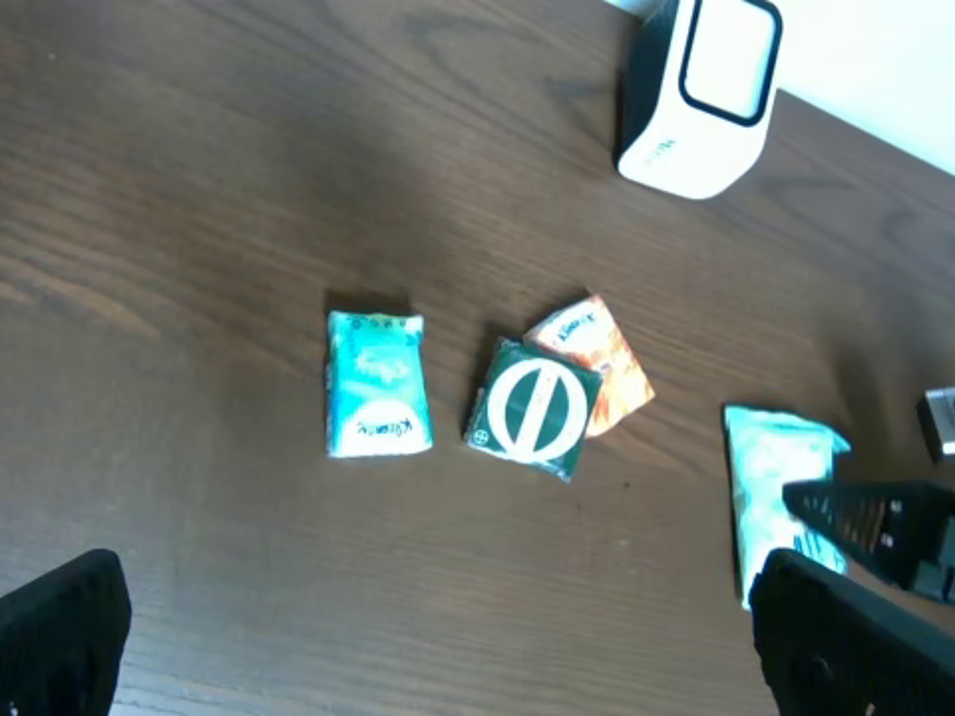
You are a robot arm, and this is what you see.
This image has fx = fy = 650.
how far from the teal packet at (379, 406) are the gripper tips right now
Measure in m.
0.236
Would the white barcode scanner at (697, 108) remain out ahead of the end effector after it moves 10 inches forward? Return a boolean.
True
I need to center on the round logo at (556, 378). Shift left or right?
right
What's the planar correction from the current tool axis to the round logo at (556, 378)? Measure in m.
right 0.067 and down 0.096
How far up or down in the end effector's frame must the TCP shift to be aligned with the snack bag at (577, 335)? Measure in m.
down 0.086
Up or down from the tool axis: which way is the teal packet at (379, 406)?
down
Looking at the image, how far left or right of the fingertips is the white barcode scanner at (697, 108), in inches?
right 6.6
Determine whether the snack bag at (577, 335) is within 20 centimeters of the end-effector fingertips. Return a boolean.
False
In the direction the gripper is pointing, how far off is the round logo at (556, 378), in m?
0.248
